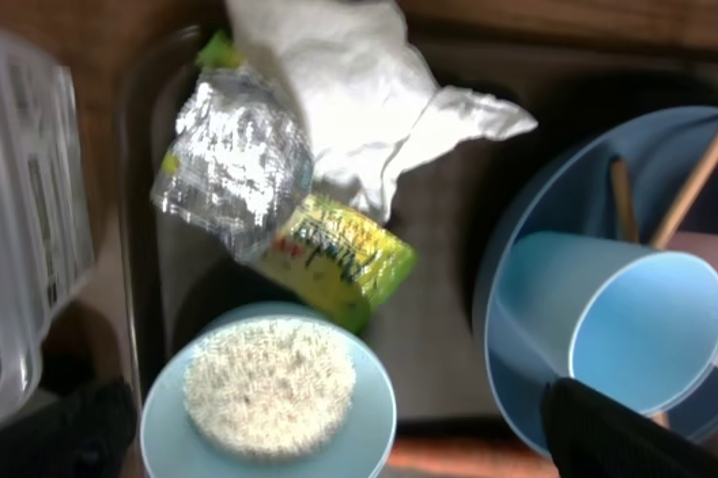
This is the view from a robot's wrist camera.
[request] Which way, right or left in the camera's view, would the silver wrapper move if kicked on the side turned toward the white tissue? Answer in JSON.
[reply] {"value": "left"}
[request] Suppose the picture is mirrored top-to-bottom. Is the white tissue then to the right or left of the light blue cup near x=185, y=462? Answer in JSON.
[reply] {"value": "right"}
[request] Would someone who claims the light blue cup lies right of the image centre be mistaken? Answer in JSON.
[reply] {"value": "yes"}
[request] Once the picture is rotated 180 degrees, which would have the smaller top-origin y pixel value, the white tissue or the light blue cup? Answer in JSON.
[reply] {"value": "the light blue cup"}
